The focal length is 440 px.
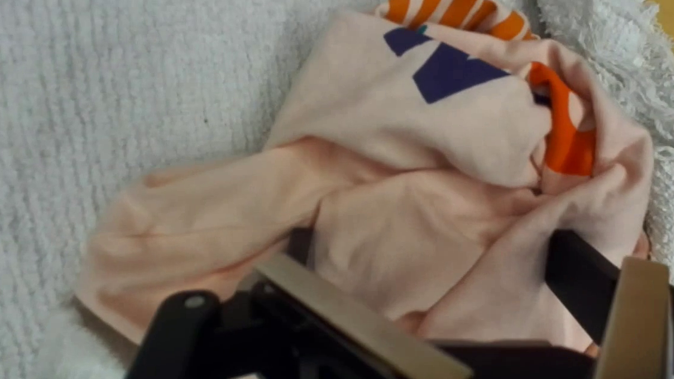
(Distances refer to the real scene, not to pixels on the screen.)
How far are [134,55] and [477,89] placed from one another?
0.406 ft

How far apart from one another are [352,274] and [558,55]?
0.111 metres

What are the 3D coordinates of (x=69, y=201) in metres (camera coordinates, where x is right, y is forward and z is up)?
(-0.096, 0.162, -0.004)

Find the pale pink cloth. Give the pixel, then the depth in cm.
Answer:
(383, 126), 14.8 cm

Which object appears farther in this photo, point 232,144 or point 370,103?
point 232,144

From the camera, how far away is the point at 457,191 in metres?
0.154

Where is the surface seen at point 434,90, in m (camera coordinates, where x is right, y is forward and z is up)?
(0.034, 0.150, 0.034)

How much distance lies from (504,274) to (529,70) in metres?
0.074

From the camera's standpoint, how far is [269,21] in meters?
0.173

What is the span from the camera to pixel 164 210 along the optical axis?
0.510 ft

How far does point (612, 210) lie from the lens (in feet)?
0.489

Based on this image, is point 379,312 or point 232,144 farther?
point 232,144

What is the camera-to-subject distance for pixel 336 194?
15.4 centimetres

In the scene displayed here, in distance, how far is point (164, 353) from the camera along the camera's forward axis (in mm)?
87

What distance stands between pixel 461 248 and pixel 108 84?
0.139m

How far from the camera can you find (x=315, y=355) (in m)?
0.092

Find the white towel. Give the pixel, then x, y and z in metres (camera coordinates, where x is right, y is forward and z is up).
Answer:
[114, 84], at (-0.081, 0.161, 0.038)

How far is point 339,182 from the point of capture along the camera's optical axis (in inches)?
6.23
